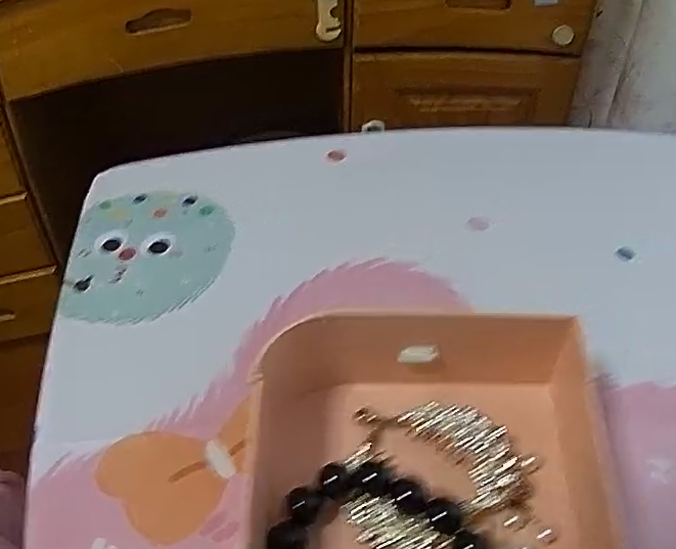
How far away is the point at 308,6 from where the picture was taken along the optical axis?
783mm

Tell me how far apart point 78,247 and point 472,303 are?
0.243m

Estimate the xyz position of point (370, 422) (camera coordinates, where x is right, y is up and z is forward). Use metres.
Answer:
(0.014, -0.064, 0.268)

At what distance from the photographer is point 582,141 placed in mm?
448

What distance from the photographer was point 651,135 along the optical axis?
462 mm

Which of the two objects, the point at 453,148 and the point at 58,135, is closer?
the point at 453,148

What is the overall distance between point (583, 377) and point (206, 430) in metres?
0.166

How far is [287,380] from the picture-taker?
0.851 feet

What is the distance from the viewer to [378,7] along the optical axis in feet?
2.592

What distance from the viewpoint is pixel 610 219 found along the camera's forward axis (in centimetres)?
37.8

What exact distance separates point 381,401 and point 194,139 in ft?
2.601

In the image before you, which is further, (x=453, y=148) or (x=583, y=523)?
(x=453, y=148)

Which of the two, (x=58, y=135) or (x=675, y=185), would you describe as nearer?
(x=675, y=185)

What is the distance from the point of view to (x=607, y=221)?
37.6 centimetres

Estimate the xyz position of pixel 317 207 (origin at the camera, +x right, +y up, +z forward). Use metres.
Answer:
(-0.013, 0.042, 0.389)

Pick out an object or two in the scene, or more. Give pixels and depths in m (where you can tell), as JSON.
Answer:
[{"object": "pink tray", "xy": [571, 379], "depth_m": 0.248}, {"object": "black bead bracelet", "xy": [457, 543]}]

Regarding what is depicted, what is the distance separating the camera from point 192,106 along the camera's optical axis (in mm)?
924

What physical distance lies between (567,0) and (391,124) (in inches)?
12.26
